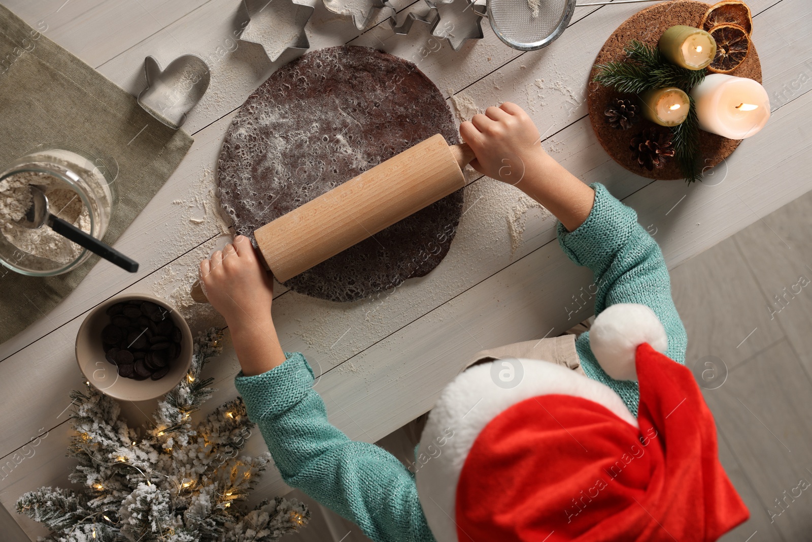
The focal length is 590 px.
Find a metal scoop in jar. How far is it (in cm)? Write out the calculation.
Pixel: (70, 230)
Opposite edges: (29, 207), (136, 271)
Apparent size = √((136 − 29)² + (271 − 207)²) = 125 px
Physical size ≈ 12.6 cm
Depth = focal length × physical size / apparent size = 590 × 12.6 / 125 = 59.5 cm
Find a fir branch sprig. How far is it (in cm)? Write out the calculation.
Pixel: (651, 77)
Opposite edges: (625, 48), (700, 176)
Apparent size = √((700 − 625)² + (176 − 48)²) = 148 px
Physical size ≈ 17.4 cm
Depth = focal length × physical size / apparent size = 590 × 17.4 / 148 = 69.4 cm
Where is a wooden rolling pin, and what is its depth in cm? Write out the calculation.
Pixel: (360, 207)
Opposite edges: (192, 295), (469, 149)
Apparent size = √((469 − 192)² + (295 − 149)²) = 313 px
Physical size ≈ 33.9 cm
Depth = focal length × physical size / apparent size = 590 × 33.9 / 313 = 63.9 cm
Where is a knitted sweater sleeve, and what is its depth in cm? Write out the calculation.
Pixel: (621, 279)
Opposite edges: (600, 184), (636, 414)
Apparent size = √((636 − 600)² + (414 − 184)²) = 233 px
Physical size ≈ 26.4 cm
Depth = focal length × physical size / apparent size = 590 × 26.4 / 233 = 66.8 cm
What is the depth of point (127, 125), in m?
0.71
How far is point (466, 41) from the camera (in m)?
0.73
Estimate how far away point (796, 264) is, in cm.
90.1
